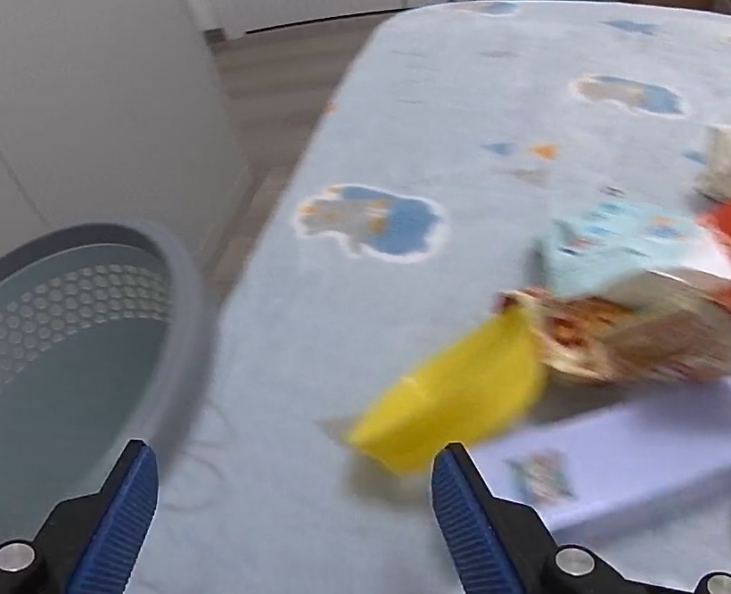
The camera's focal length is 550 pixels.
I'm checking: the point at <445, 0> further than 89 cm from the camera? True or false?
true

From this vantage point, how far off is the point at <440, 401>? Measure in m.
0.153

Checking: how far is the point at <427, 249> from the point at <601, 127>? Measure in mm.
163

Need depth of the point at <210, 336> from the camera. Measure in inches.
10.1

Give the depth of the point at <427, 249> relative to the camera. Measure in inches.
11.1

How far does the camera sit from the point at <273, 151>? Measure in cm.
125.4

